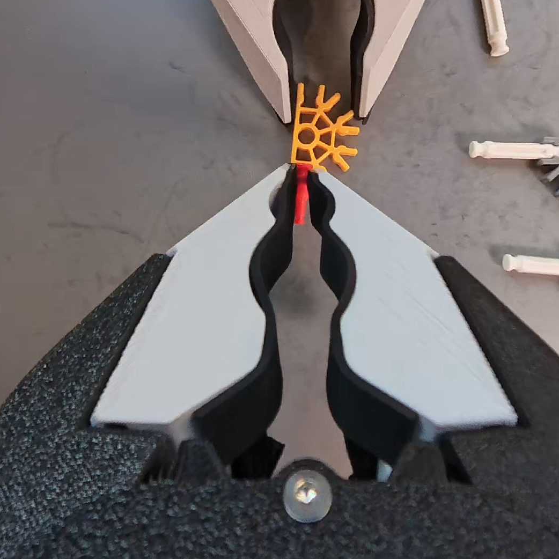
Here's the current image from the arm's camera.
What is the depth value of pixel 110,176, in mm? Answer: 161 mm or so.
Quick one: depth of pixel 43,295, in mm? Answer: The depth is 171 mm.
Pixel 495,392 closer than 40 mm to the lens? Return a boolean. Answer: False
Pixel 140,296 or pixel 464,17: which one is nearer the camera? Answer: It's pixel 140,296.
